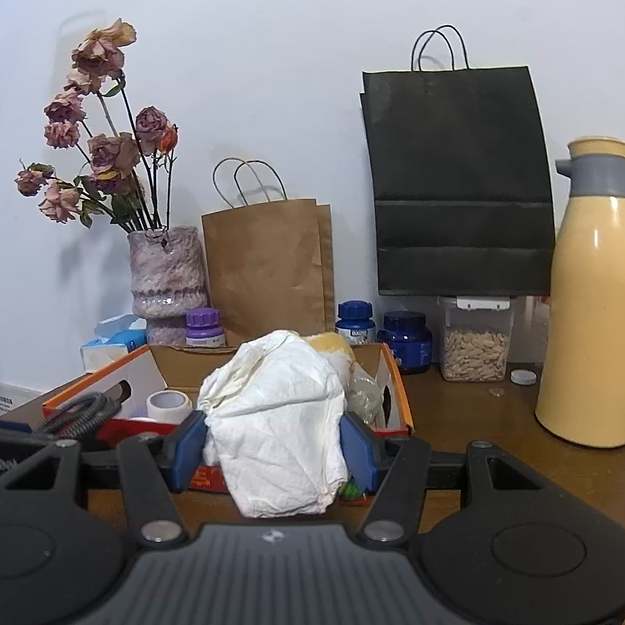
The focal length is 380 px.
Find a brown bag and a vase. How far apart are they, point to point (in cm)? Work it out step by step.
Brown bag: at (268, 268), depth ≈ 57.5 cm
Vase: at (166, 268), depth ≈ 58.6 cm
Gap in the image plane ≈ 16.4 cm
Depth gap = 58.6 - 57.5 = 1.1 cm
Straight-line distance = √(gap in the image plane² + depth gap²) = √(16.4² + 1.1²) = 16.4 cm
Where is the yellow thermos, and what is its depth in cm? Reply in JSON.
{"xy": [600, 319], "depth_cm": 25.8}
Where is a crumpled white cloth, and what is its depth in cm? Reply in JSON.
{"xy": [279, 411], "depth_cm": 13.3}
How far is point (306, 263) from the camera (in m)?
0.563
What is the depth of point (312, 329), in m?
0.576
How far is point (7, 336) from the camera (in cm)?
96.3
